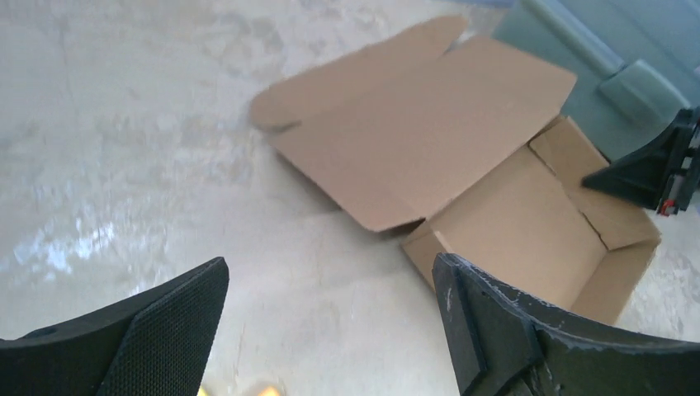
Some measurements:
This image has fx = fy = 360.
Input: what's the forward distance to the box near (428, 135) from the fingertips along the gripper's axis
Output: Something like 235 millimetres.
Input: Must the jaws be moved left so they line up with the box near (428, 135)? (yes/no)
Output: No.
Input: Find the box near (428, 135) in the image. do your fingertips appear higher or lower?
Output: The fingertips are lower in the image.
